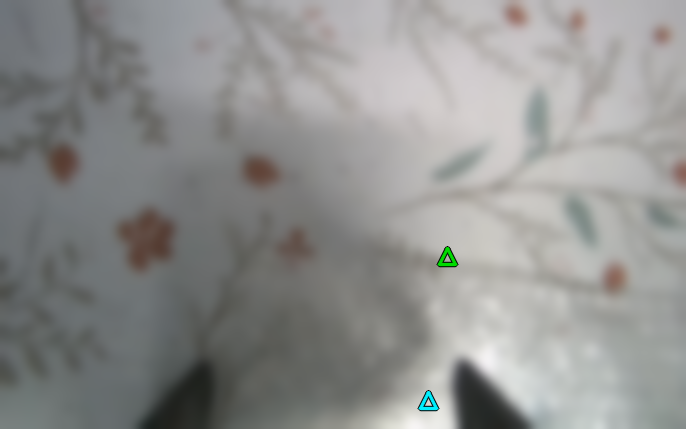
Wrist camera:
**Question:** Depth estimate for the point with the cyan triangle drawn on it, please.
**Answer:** ~11.5cm

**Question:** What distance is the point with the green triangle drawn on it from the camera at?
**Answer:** ~11.6cm

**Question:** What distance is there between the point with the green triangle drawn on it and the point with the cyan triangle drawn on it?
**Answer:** ~4.9cm

